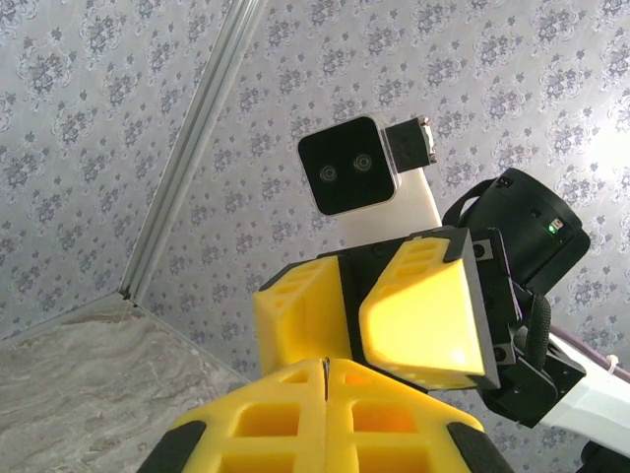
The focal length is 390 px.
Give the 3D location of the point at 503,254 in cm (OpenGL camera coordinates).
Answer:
(8.2, -0.8, -17.2)

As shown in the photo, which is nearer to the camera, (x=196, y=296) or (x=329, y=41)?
(x=329, y=41)

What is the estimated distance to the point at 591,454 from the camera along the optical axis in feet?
1.315

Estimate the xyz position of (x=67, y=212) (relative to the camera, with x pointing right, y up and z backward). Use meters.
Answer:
(-0.399, 0.039, -0.605)

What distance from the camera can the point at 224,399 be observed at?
7.1 centimetres

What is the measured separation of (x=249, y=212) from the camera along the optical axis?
788 mm

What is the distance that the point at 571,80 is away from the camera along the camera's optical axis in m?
0.602

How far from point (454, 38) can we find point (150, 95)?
509mm

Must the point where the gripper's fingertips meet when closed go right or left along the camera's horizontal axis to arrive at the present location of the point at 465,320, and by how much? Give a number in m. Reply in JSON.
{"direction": "right", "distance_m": 0.041}

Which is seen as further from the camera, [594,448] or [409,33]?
[409,33]

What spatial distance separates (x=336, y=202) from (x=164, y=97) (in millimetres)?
586

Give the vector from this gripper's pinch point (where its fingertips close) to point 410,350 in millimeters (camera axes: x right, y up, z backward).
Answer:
(23, 4, -12)

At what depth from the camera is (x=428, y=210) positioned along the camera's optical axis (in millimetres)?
194

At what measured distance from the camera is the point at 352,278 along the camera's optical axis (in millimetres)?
186

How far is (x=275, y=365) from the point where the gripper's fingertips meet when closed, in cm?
2.8

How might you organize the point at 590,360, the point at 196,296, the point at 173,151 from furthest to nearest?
the point at 196,296
the point at 173,151
the point at 590,360

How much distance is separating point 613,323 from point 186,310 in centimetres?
83.5

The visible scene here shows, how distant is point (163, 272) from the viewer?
2.849 ft

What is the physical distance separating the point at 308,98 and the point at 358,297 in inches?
23.72

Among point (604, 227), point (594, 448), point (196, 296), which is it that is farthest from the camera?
point (196, 296)

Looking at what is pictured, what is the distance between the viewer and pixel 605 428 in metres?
0.300

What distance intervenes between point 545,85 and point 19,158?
2.519 ft

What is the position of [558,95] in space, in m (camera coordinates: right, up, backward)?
(0.382, 0.227, -0.610)

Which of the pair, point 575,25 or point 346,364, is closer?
point 346,364

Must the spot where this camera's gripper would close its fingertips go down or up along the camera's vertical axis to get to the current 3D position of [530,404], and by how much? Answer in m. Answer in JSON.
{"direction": "down", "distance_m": 0.073}

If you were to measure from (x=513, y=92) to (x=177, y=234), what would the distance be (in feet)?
2.299

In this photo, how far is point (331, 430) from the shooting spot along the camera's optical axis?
0.062 meters
